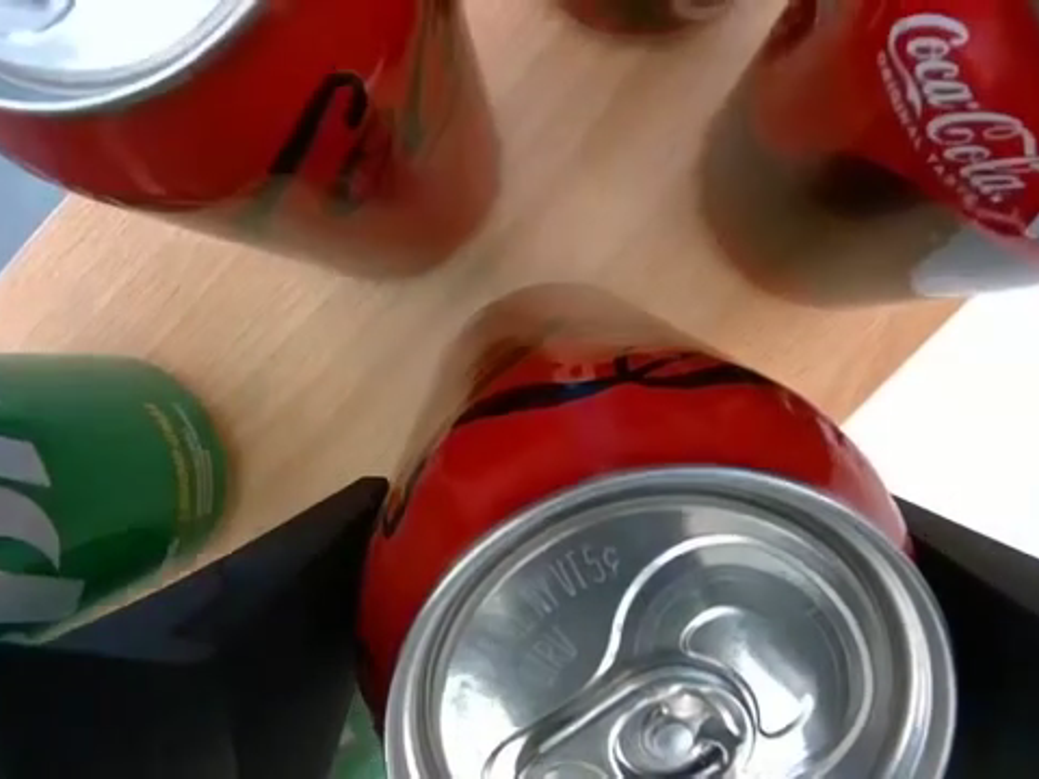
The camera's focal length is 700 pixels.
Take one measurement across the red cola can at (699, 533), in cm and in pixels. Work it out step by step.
Physical size ≈ 5.8 cm
Endpoints: (375, 535), (905, 532)
Size in pixels = sqrt((905 - 375)^2 + (535 - 532)^2) = 530 px
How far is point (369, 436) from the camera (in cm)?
19.3
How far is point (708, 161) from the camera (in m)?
0.179
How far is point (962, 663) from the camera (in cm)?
7.5
